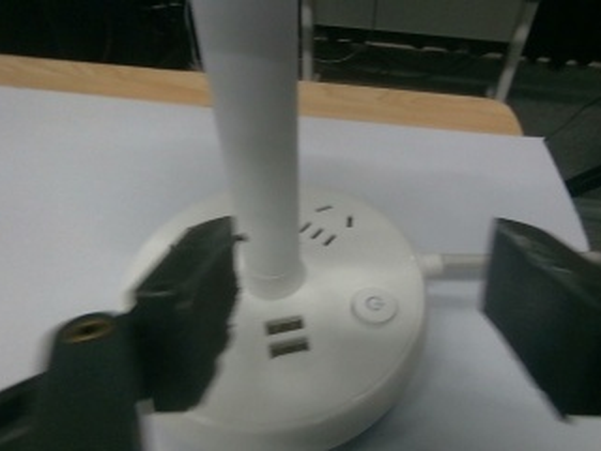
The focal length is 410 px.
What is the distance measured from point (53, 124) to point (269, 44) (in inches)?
10.47

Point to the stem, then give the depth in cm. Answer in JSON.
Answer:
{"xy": [256, 141], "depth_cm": 10.9}

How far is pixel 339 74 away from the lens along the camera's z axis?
5.838 ft

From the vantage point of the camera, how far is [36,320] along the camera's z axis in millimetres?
182

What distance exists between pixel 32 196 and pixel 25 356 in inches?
4.30

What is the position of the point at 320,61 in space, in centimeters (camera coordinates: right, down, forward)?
(9.1, -73.2, 181.2)

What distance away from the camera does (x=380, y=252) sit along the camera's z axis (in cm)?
16.8

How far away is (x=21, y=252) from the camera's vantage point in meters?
0.21

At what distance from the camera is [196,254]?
3.32 inches

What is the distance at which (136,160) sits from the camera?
267 mm

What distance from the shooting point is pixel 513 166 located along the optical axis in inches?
10.29

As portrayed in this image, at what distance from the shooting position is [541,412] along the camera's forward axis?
0.485 feet

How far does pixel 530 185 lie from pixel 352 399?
0.633 ft

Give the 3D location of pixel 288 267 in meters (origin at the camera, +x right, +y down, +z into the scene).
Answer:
(-0.004, 0.015, 0.146)

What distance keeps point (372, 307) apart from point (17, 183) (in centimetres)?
22.7

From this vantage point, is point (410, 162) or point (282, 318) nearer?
point (282, 318)

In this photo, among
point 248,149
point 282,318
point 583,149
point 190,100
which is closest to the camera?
point 248,149
